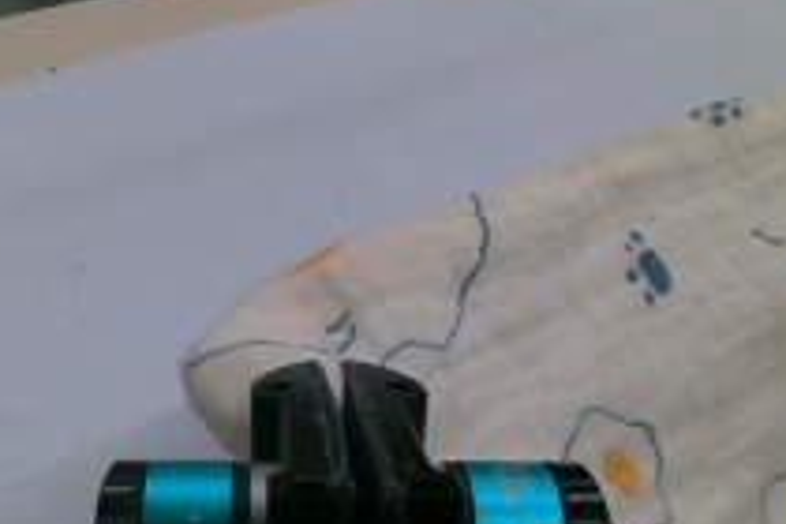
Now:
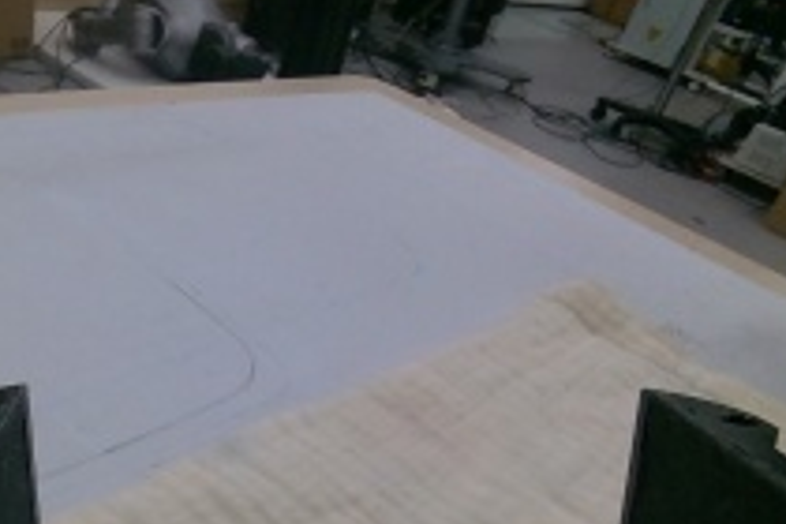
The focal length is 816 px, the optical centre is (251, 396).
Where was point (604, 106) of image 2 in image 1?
out of view
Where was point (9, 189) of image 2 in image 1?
[309, 147]
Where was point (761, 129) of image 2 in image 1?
out of view
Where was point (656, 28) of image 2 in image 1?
out of view
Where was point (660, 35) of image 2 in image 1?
out of view
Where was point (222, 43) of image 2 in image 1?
out of view
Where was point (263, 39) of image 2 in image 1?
out of view
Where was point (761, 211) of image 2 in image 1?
out of view
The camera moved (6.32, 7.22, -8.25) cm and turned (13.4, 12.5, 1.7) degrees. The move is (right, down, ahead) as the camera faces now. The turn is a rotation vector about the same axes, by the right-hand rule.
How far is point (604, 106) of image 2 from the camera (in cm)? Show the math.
Match in image 1: out of view, so can't triangulate
Depth by eye ≈ 336.0 cm
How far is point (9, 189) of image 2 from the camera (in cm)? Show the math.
Match in image 1: (309, 147)
Lens distortion: small
Corrected for the turn = (309, 147) rotated by (-13.4, -12.5, -1.7) degrees = (126, 346)
Shift in y = 346 - 189 = 157 px
Pixels from centre = 346 - 396 = -50 px
Depth = (focal length × move down - pixels from centre × move ahead) / shift = (816 × 7.22 - (-50) × (-8.25)) / 157 = (5891.52 - 412.5) / 157 = 5479.02 / 157 = 34.9 cm
